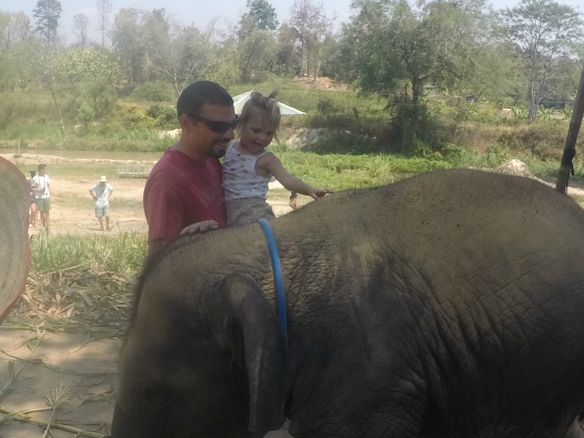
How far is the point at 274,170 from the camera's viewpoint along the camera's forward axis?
3839mm

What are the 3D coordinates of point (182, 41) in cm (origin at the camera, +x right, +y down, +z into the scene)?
(-576, -934, 3333)

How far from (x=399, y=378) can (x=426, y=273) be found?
0.50 metres

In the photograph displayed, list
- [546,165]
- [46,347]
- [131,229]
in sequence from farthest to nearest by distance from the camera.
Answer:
1. [546,165]
2. [131,229]
3. [46,347]

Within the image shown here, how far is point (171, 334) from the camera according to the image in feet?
8.57

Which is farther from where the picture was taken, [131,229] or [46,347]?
[131,229]

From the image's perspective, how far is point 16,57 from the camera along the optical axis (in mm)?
16841

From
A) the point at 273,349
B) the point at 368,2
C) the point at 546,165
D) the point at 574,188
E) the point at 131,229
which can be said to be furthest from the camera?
the point at 368,2

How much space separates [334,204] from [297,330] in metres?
0.71

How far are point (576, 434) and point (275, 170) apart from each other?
8.62 ft

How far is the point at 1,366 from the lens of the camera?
5.69 metres

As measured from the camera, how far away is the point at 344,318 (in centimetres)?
257

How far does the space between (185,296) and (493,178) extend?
166 cm

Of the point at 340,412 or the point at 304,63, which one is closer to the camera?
the point at 340,412

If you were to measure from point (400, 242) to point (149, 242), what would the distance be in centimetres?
141

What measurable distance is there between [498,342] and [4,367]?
15.2ft

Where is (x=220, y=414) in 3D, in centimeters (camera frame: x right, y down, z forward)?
(-31, 85, 269)

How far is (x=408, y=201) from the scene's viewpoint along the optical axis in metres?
2.98

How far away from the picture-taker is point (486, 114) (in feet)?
119

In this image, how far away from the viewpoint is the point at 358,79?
3555 centimetres

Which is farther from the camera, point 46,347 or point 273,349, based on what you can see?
point 46,347

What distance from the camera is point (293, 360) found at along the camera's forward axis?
2586 mm

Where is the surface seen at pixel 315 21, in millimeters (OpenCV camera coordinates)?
(2093, -17475, 55666)
